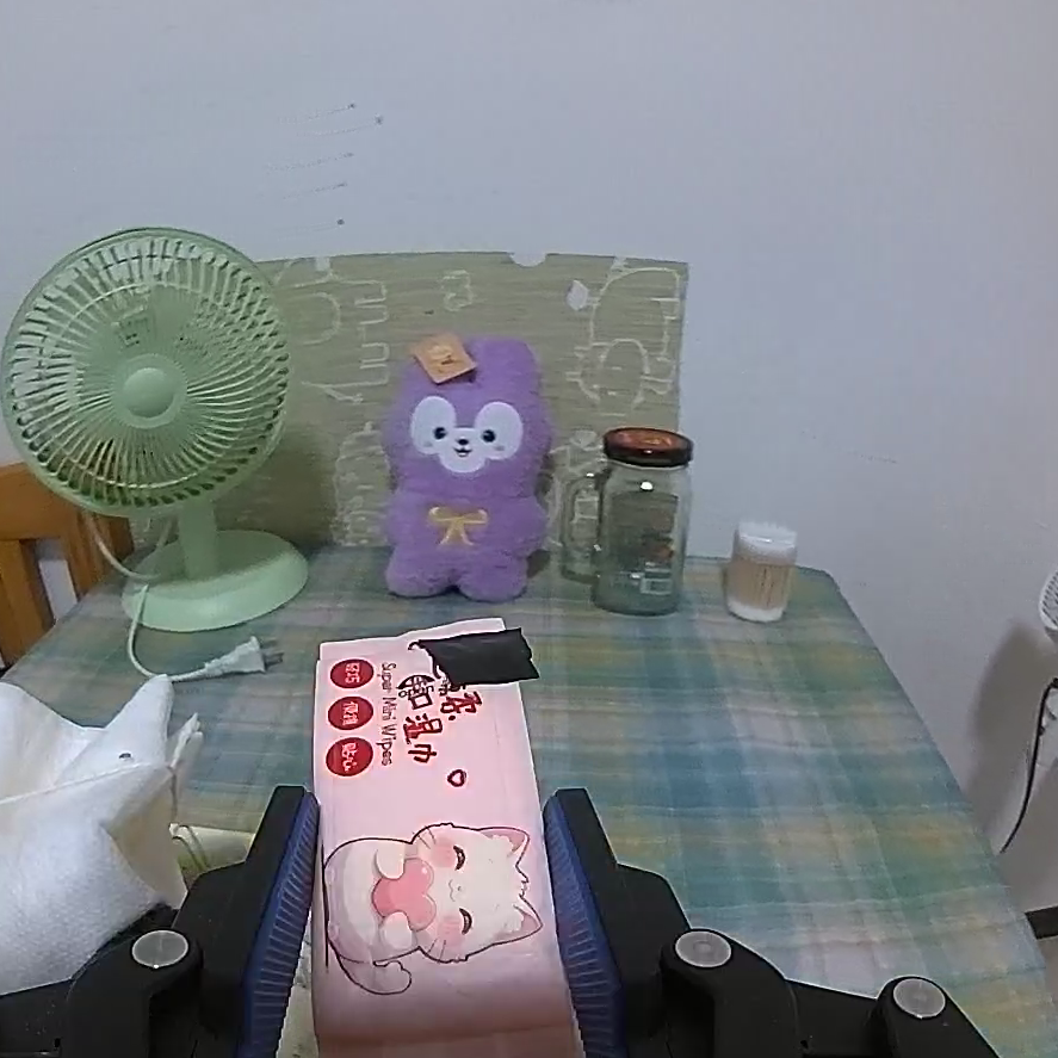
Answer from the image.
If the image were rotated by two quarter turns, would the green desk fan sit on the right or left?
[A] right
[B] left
A

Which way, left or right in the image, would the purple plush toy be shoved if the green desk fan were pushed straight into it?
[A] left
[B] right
B

